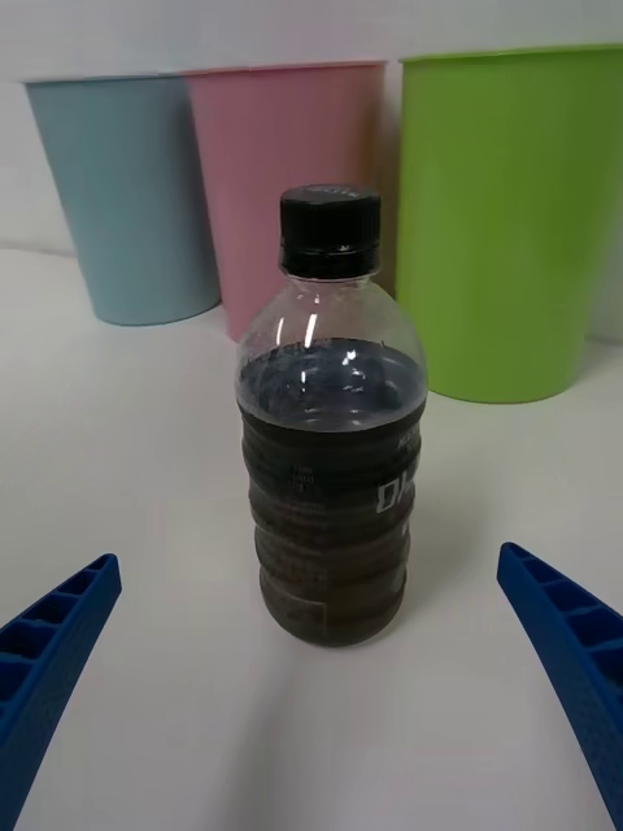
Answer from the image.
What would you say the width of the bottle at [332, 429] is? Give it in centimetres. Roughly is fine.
6
